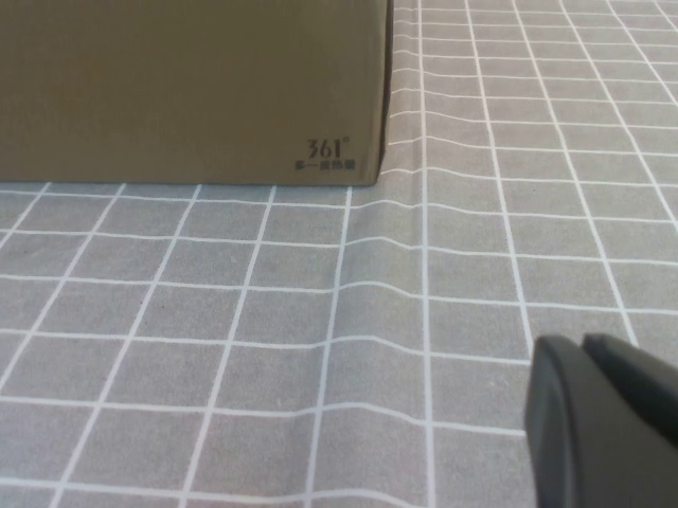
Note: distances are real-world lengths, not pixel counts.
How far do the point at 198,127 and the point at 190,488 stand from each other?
8.35 inches

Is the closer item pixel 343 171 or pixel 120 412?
pixel 120 412

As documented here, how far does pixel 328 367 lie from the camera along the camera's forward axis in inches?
11.42

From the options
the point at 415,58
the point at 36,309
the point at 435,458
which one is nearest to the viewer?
the point at 435,458

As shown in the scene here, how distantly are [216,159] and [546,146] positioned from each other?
8.84 inches

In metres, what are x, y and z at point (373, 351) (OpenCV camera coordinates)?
(0.021, 0.042, 0.297)

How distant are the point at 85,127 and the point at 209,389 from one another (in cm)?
18.9

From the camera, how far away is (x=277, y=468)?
9.93 inches

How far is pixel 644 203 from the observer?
38.8cm

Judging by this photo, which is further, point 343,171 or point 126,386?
point 343,171

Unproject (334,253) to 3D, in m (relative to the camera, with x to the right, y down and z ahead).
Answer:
(0.003, -0.004, 0.355)

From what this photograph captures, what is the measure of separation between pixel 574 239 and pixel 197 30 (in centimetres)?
23.5

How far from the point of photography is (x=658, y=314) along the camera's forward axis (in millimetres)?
316

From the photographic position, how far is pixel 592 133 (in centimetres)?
45.4

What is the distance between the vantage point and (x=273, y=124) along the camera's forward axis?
0.374m

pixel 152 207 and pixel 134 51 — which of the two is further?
pixel 152 207

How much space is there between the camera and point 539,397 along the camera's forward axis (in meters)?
0.110

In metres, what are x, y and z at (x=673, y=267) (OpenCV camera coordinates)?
(0.184, 0.003, 0.344)

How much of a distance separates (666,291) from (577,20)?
0.384 metres

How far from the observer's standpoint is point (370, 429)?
26.4cm

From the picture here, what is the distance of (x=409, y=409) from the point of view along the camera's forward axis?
27.3 centimetres

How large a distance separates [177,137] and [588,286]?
0.246 m

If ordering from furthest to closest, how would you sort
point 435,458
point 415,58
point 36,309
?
1. point 415,58
2. point 36,309
3. point 435,458
